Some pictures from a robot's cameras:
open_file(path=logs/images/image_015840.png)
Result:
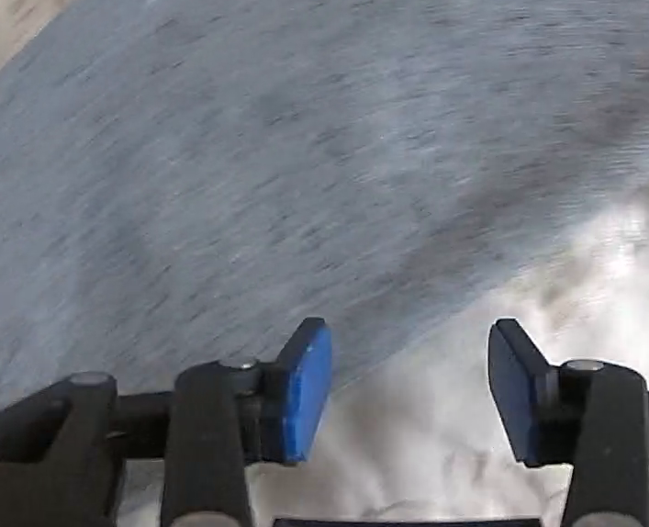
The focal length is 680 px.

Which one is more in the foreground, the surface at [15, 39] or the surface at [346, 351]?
surface at [346, 351]
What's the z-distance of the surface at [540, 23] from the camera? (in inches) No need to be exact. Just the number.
7
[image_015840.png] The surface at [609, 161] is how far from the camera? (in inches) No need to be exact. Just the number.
6
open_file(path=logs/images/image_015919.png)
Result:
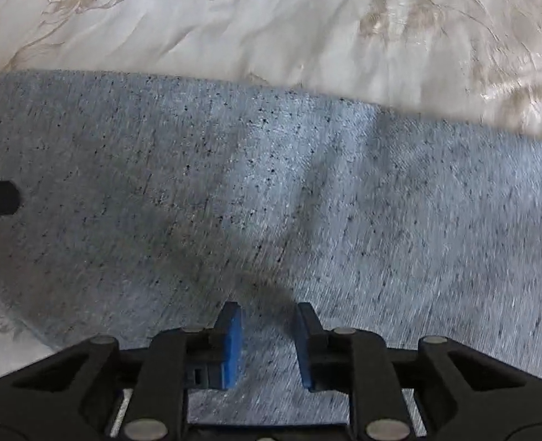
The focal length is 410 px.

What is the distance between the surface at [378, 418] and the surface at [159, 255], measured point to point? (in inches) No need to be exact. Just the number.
5
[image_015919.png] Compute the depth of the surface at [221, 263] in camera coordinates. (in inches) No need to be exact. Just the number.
6
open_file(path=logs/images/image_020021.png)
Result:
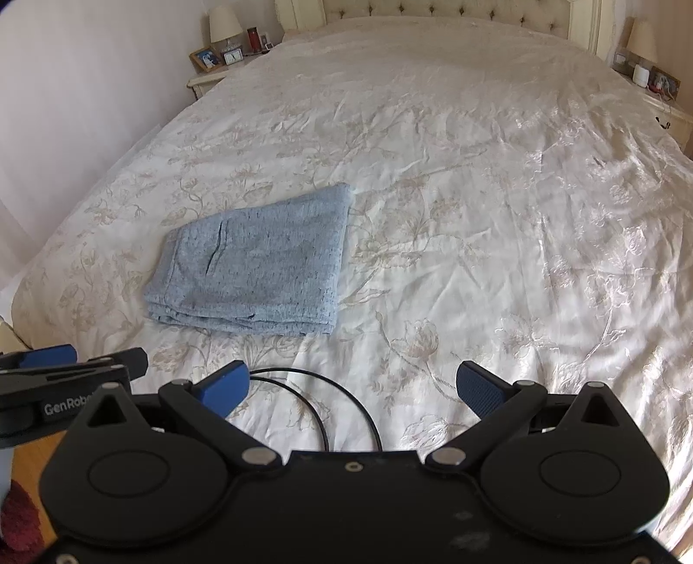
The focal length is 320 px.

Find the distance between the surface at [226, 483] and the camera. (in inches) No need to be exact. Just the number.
2
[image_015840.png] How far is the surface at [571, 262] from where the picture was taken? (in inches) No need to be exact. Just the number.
6
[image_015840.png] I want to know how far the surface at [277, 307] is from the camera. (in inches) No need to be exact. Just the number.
7
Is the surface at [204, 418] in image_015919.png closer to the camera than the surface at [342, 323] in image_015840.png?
yep
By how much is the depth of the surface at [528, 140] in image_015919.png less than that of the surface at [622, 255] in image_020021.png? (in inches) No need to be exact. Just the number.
7
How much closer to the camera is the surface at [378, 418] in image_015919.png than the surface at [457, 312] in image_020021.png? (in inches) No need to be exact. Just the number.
11
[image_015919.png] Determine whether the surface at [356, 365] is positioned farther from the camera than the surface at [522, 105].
nope
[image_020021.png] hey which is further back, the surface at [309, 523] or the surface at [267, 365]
surface at [267, 365]
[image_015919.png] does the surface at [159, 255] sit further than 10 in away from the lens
nope
